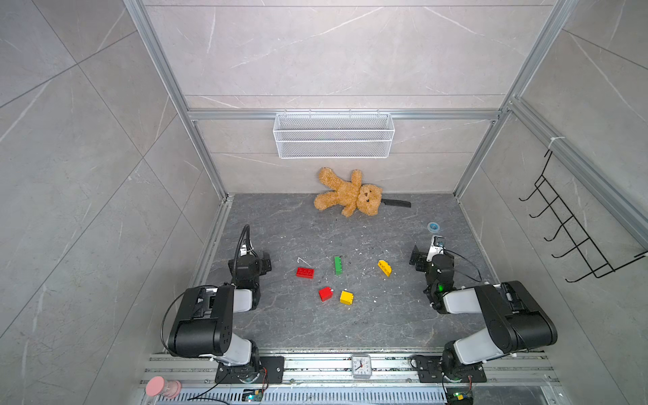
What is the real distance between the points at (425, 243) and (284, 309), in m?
0.633
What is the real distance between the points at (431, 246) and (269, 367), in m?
0.643
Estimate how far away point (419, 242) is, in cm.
105.8
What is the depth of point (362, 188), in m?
1.119
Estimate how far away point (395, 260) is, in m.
1.003
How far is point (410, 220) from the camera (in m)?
1.135
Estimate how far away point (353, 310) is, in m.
0.874
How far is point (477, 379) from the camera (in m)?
0.734
